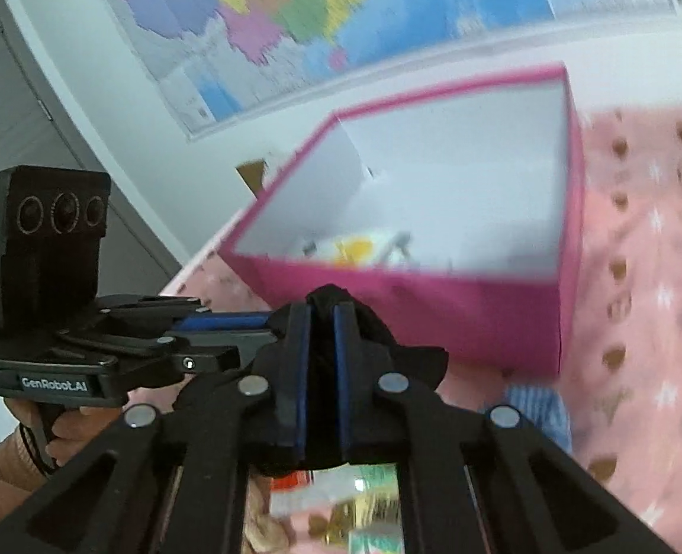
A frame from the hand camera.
Which one's further back, pixel (164, 208) or pixel (456, 341)?
Pixel (164, 208)
How far into the scene is pixel (437, 248), counting from the camera in centimeters? Round it.
32 cm
Check whether the distance from the camera to pixel (462, 267) is below 70 cm. Return a boolean.
True
Please tell me the depth of pixel (520, 370) as seen from the camera. [centimeters] Round it.
22 cm
Can you tell how far pixel (622, 346) is from the camera in centimeters? Round it.
18 cm
Work out how far pixel (286, 523) is from the camera's viewpoint. [centimeters] Round it.
21 cm
Straight-line distance, pixel (520, 370) to pixel (437, 248) in centimeters? Round it.
14 cm
